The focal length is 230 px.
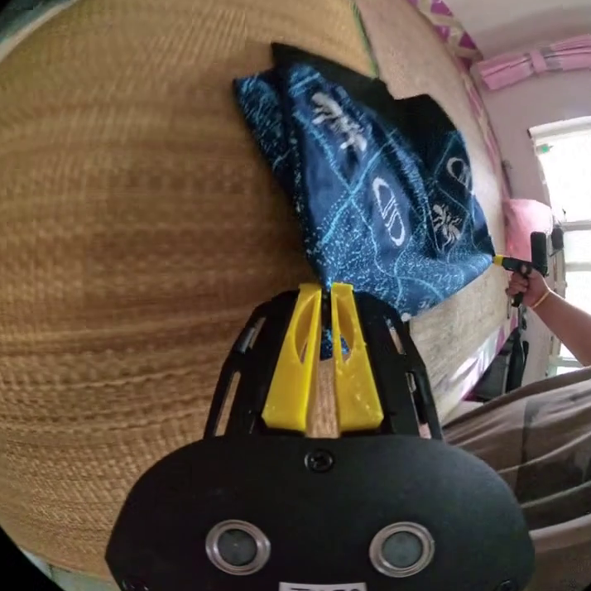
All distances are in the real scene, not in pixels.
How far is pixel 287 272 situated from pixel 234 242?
61 mm

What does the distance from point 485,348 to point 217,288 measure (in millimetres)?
935

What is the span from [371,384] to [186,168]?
216 mm

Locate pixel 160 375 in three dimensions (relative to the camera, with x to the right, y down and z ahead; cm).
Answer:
(-11.6, 6.8, 17.7)

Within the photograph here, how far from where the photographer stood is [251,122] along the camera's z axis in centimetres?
19.4

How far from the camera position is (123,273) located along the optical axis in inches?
6.35

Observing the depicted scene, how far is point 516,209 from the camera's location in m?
0.83

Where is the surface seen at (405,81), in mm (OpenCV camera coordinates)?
(261, -546, 395)

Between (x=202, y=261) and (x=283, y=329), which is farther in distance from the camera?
(x=202, y=261)

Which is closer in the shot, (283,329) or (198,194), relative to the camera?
(283,329)

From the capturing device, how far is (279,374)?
7.8 centimetres

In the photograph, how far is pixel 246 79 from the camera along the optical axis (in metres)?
0.18

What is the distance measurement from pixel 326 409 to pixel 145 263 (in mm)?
240

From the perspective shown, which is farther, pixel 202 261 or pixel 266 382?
pixel 202 261

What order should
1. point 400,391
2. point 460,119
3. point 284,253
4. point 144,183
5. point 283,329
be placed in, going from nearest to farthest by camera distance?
point 400,391 < point 283,329 < point 144,183 < point 284,253 < point 460,119

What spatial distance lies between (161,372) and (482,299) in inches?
33.97

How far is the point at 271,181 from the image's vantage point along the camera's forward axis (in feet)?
0.72

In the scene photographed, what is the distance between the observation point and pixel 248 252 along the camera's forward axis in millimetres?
215

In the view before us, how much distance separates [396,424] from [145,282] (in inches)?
7.63

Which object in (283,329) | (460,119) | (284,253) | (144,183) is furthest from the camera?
(460,119)

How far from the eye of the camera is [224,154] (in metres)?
0.20

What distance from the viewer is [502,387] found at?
1.29 meters

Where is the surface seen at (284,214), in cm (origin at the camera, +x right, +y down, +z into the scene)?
(-1.3, -8.2, 23.1)
